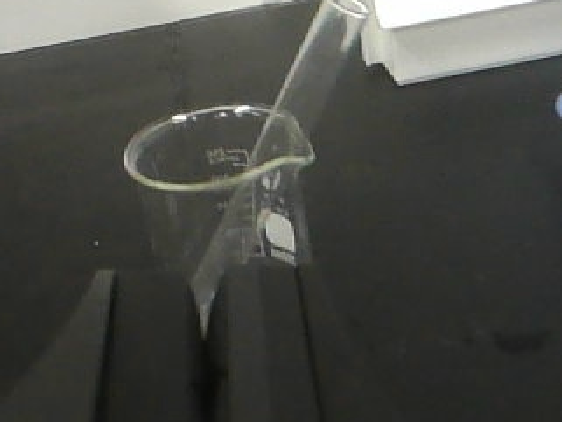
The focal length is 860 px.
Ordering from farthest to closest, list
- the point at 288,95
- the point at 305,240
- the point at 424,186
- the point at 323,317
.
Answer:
1. the point at 424,186
2. the point at 305,240
3. the point at 288,95
4. the point at 323,317

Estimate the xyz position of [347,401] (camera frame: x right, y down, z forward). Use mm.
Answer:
(6, 19, 90)

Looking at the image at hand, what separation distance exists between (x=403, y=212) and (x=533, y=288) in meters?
0.091

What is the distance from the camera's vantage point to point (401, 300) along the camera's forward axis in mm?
427

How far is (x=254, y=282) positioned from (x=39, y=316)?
370 mm

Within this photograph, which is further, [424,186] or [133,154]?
[424,186]

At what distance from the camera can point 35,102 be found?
2.329 ft

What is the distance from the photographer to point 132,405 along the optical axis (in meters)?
0.090

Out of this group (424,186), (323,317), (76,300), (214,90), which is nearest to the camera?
(323,317)

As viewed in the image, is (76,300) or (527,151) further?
(527,151)

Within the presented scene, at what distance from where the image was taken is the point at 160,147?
0.392 meters

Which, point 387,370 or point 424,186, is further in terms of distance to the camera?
point 424,186

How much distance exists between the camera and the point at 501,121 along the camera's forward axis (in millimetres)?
565

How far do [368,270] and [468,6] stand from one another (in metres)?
0.232

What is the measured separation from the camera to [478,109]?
58.5 cm

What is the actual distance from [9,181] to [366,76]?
0.275 metres

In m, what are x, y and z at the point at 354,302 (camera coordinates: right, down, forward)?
(0.035, 0.044, 0.430)

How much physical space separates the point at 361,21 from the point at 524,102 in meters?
0.284

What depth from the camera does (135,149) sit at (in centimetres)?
38.0

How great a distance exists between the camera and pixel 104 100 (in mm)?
693

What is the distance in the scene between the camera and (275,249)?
0.383 m

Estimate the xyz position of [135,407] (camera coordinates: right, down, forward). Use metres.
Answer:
(-0.015, 0.020, 0.090)

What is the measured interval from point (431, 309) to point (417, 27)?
0.815 ft
